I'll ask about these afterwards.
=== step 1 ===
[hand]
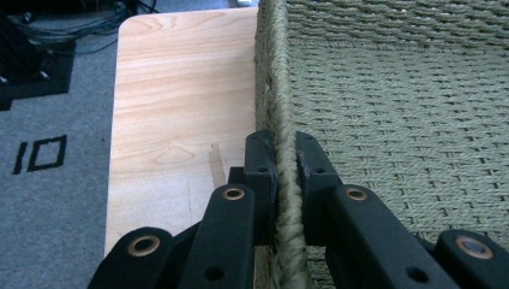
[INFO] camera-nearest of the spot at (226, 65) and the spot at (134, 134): spot at (134, 134)
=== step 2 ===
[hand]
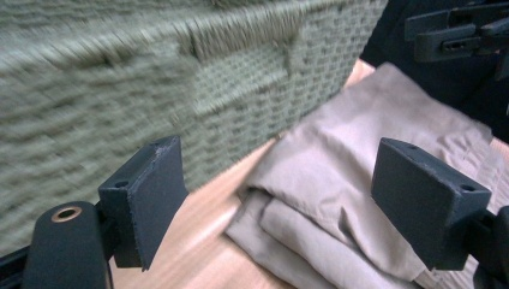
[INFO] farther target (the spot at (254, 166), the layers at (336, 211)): spot at (254, 166)
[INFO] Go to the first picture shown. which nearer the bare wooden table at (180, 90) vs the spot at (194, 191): spot at (194, 191)
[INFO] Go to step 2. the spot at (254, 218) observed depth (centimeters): 17.5
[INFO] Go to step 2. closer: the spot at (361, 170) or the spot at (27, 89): spot at (27, 89)
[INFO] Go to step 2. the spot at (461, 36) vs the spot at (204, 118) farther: spot at (461, 36)
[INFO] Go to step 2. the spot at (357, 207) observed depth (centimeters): 17.5
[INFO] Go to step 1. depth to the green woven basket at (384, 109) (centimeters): 23.2
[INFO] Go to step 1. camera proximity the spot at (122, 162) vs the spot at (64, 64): spot at (122, 162)
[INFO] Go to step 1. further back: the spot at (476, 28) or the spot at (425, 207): spot at (476, 28)
